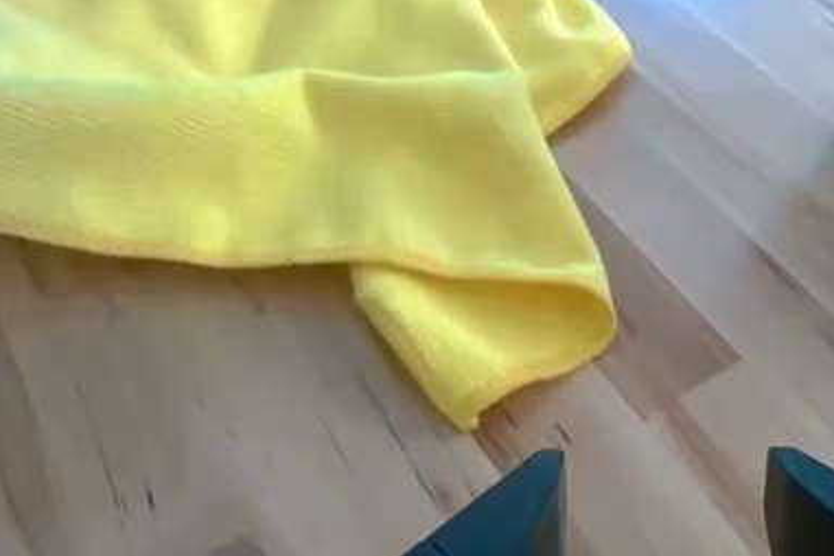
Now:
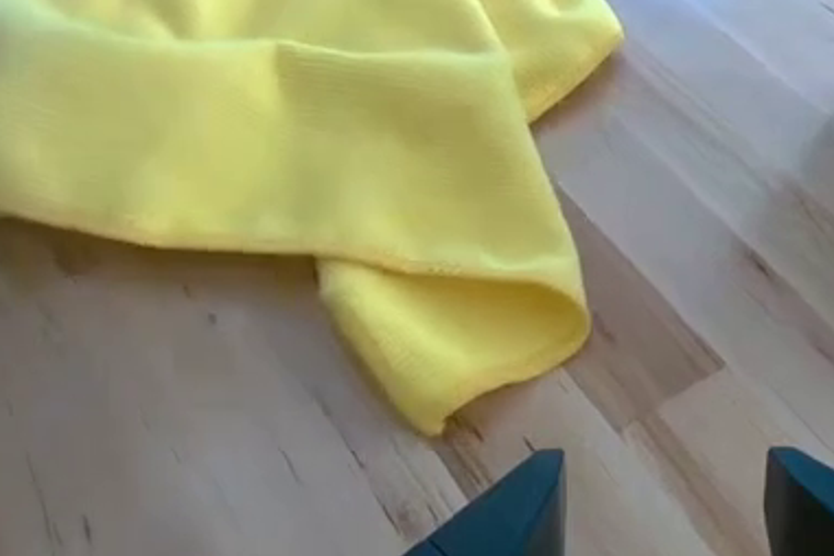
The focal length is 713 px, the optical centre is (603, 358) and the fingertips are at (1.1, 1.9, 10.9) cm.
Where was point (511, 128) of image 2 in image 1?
[529, 141]
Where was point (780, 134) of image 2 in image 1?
[790, 145]
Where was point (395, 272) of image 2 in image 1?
[430, 277]
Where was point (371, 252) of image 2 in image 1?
[404, 259]
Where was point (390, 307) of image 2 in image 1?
[425, 309]
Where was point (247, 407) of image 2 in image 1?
[294, 395]
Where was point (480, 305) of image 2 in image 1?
[513, 306]
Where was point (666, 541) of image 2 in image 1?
[689, 519]
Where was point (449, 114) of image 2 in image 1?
[471, 131]
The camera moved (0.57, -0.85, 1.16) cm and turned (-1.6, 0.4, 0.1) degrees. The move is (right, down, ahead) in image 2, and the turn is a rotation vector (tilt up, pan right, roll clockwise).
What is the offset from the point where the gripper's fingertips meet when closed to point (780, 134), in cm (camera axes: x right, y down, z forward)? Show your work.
Match in image 1: (790, 145)
Lens distortion: small
Without the rotation = (790, 145) rotated by (1.6, -0.4, -0.1) degrees = (786, 123)
Parallax in y = 123 − 134 = -11 px
Pixels from centre = 123 − 358 = -235 px
Depth = (focal length × move down − pixels from centre × move ahead) ÷ parallax = (713 × (-0.85) − (-235) × 1.16) ÷ (-11) = (-606.05 − (-272.6)) ÷ (-11) = -333.45 ÷ (-11) = 30.3 cm
Right of the camera = (x − centre x) × depth ÷ focal length = (780 − 603) × 30.3 ÷ 713 = 7.5 cm
Down from the camera = (y − centre y) × depth ÷ focal length = (134 − 358) × 30.3 ÷ 713 = -9.5 cm
From the fingertips = (right, down, depth) − fingertips = (7.5, -9.5, 30.3) − (1.1, 1.9, 10.9) = (6.4, -11.4, 19.4) cm
Would closing now pinch that exact spot? no
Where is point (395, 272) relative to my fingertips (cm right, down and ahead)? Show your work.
Match in image 1: (430, 277)
Lens distortion: small
Without the rotation = (430, 277) rotated by (1.6, -0.4, -0.1) degrees = (424, 257)
Parallax in x = 424 − 395 = 29 px
Pixels from centre = 424 − 603 = -179 px
Depth = (focal length × move right − pixels from centre × move ahead) ÷ parallax = (713 × 0.57 − (-179) × 1.16) ÷ 29 = (406.41 − (-207.64)) ÷ 29 = 614.05 ÷ 29 = 21.2 cm
Right of the camera = (x − centre x) × depth ÷ focal length = (395 − 603) × 21.2 ÷ 713 = -6.2 cm
Down from the camera = (y − centre y) × depth ÷ focal length = (272 − 358) × 21.2 ÷ 713 = -2.6 cm
From the fingertips = (right, down, depth) − fingertips = (-6.2, -2.6, 21.2) − (1.1, 1.9, 10.9) = (-7.3, -4.5, 10.3) cm
Would closing now pinch that exact spot? no
